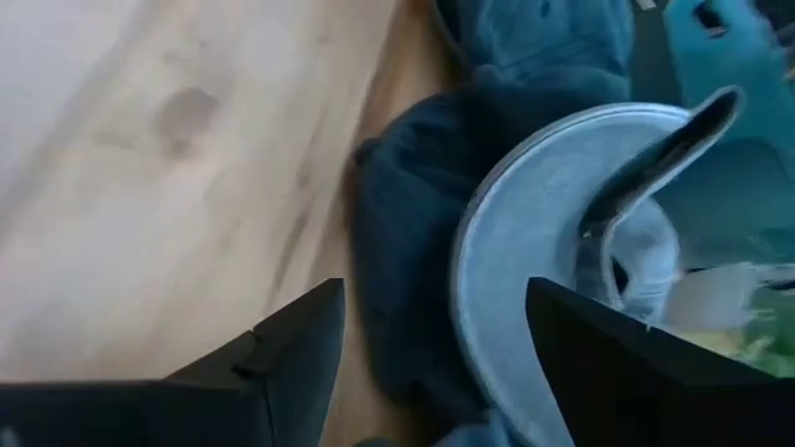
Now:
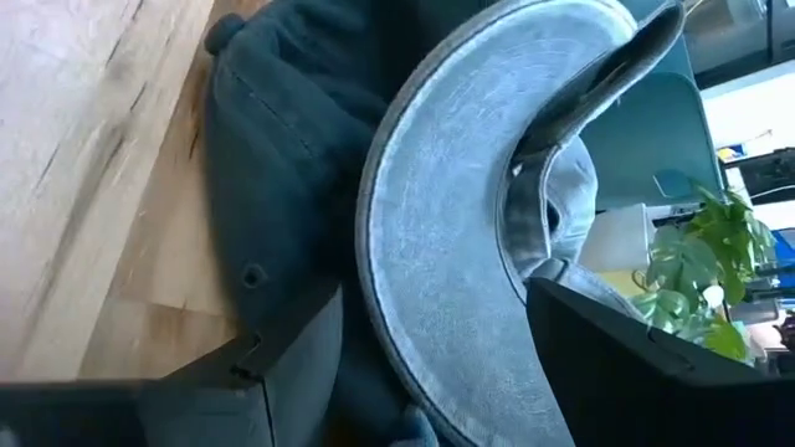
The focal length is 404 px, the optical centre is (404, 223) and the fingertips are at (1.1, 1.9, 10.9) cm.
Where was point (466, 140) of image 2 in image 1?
[535, 214]
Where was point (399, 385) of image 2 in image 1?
[480, 396]
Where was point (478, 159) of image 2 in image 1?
[548, 227]
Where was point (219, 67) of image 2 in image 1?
[362, 175]
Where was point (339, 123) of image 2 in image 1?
[441, 207]
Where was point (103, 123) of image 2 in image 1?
[294, 218]
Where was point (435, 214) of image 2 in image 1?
[512, 269]
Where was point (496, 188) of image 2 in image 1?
[566, 249]
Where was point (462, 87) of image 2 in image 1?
[526, 180]
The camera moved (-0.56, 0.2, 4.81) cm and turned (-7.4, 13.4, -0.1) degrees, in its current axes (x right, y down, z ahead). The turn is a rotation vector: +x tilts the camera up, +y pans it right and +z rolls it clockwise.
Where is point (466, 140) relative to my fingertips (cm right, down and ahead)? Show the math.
In image 1: (535, 214)
Lens distortion: small
Corrected for the turn = (535, 214) rotated by (7.4, -13.4, 0.1) degrees = (437, 163)
Disparity in x = 437 - 466 = -29 px
Pixels from centre = 437 - 404 = 33 px
Depth = (focal length * move right - pixels from centre * move ahead) / disparity = (404 * (-0.56) - 33 * 4.81) / (-29) = (-226.24 - 158.73) / (-29) = -384.97 / (-29) = 13.3 cm
Right of the camera = (x - centre x) * depth / focal length = (466 - 404) * 13.3 / 404 = 2.0 cm
Down from the camera = (y - centre y) * depth / focal length = (140 - 223) * 13.3 / 404 = -2.7 cm
From the fingertips = (right, down, depth) - fingertips = (2.0, -2.7, 13.3) - (1.1, 1.9, 10.9) = (0.9, -4.6, 2.4) cm
Is that point where the fingertips would close? no
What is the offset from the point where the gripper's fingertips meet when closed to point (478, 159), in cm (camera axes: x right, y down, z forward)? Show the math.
In image 1: (548, 227)
Lens distortion: small
Corrected for the turn = (548, 227) rotated by (7.4, -13.4, 0.1) degrees = (449, 176)
Disparity in x = 449 - 478 = -29 px
Pixels from centre = 449 - 404 = 45 px
Depth = (focal length * move right - pixels from centre * move ahead) / disparity = (404 * (-0.56) - 45 * 4.81) / (-29) = (-226.24 - 216.45) / (-29) = -442.69 / (-29) = 15.3 cm
Right of the camera = (x - centre x) * depth / focal length = (478 - 404) * 15.3 / 404 = 2.8 cm
Down from the camera = (y - centre y) * depth / focal length = (159 - 223) * 15.3 / 404 = -2.4 cm
From the fingertips = (right, down, depth) - fingertips = (2.8, -2.4, 15.3) - (1.1, 1.9, 10.9) = (1.7, -4.3, 4.4) cm
Is that point where the fingertips would close? no
